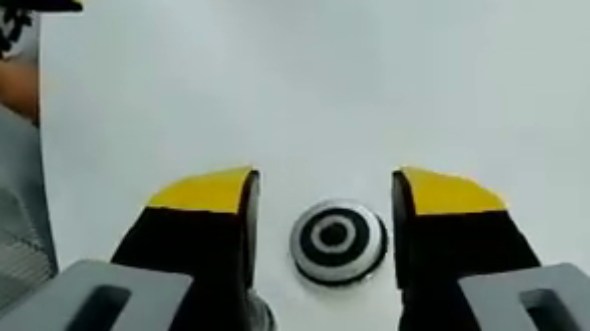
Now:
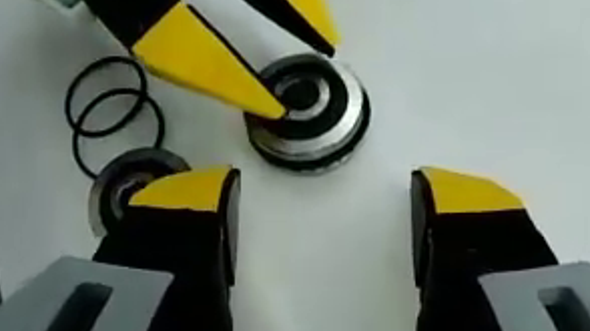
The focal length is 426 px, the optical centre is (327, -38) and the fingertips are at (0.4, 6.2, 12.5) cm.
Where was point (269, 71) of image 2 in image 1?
[308, 216]
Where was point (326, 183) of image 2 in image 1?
[355, 295]
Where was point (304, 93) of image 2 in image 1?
[335, 233]
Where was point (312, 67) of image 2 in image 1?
[340, 212]
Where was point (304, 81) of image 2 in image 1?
[335, 223]
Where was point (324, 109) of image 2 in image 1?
[352, 243]
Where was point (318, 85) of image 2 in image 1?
[345, 226]
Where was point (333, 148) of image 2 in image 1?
[360, 270]
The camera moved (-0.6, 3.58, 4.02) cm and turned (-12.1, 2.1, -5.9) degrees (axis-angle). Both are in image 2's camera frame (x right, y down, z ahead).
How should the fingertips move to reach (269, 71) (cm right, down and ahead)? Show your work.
Match in image 1: (308, 216)
Lens distortion: too large to triangulate
Depth ≈ 14.7 cm
Right of the camera = (x - centre x) · depth / focal length = (269 - 327) · 14.7 / 426 = -2.0 cm
Down from the camera = (y - centre y) · depth / focal length = (71 - (-38)) · 14.7 / 426 = 3.8 cm
Offset = (right, down, depth) - fingertips = (-2.0, 3.8, 14.7) - (0.4, 6.2, 12.5) = (-2.4, -2.4, 2.2) cm
Between the fingers? no
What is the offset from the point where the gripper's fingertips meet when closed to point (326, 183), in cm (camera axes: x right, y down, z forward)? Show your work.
Match in image 1: (355, 295)
Lens distortion: too large to triangulate
Depth ≈ 13.1 cm
Right of the camera ≈ 0.0 cm
Down from the camera ≈ 7.5 cm
Offset = (right, down, depth) - fingertips = (0.0, 7.5, 13.1) - (0.4, 6.2, 12.5) = (-0.4, 1.3, 0.6) cm
Between the fingers? maybe
